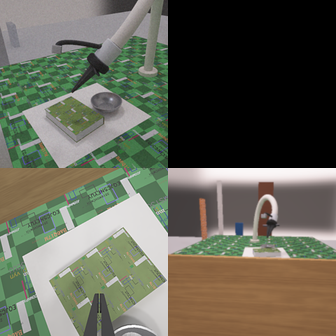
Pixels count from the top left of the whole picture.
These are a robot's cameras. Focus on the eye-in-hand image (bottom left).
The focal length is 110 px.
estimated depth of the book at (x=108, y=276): 0.205 metres.
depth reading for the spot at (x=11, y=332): 0.273 metres.
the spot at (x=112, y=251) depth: 0.207 metres.
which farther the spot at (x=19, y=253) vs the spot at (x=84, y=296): The spot at (x=19, y=253).
